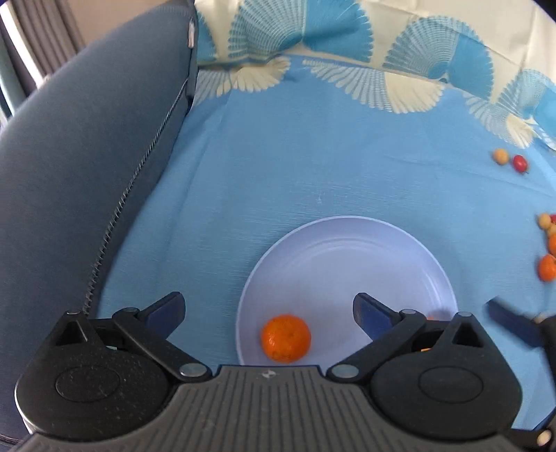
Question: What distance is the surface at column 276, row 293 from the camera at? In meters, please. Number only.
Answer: 0.213

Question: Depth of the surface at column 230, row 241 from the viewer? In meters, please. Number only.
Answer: 0.249

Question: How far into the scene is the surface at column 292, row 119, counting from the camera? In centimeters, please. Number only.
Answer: 33.4

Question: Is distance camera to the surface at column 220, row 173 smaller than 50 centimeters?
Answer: yes

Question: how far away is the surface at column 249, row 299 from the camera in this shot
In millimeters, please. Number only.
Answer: 202

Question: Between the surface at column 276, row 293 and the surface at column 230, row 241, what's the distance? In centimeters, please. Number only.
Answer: 7.1

